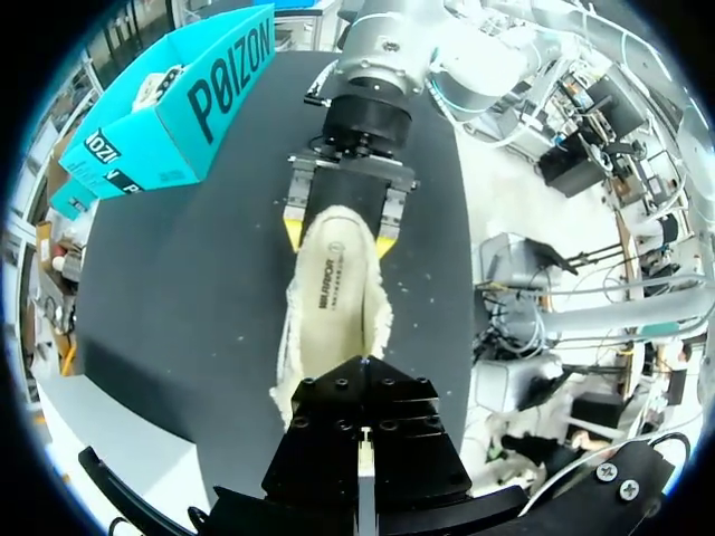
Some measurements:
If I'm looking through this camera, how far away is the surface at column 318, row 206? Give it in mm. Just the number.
282
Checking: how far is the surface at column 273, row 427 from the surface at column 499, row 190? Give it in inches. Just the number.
70.6
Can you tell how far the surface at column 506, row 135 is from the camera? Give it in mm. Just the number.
1325
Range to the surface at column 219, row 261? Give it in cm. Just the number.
24.2
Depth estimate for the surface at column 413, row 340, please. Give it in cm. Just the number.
27.5
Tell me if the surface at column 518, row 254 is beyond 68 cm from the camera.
Yes
